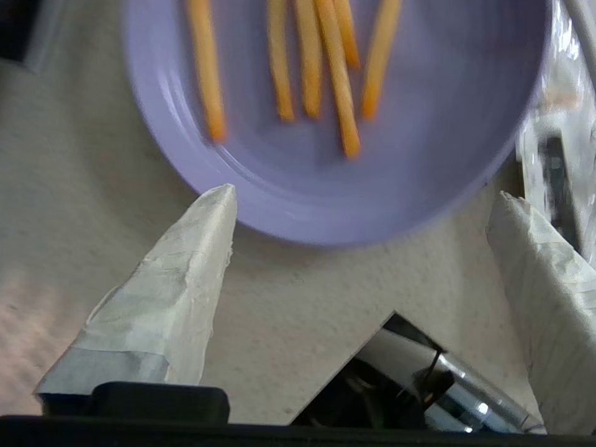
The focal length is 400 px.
The distance from the camera to the spot at (565,23) comes out to 0.188 metres.
The spot at (578,48) appears at a camera distance of 0.190 metres.
The spot at (42,319) and the fries at pixel (305,62) differ in depth, and the closer of them is the fries at pixel (305,62).
The camera sees the spot at (149,329) at a depth of 0.077 metres.
Looking through the camera, the spot at (396,310) is about 0.237 metres away.
From the lens, the spot at (119,57) is about 0.226 metres away.
The camera sees the spot at (338,69) at a depth of 0.205 metres.
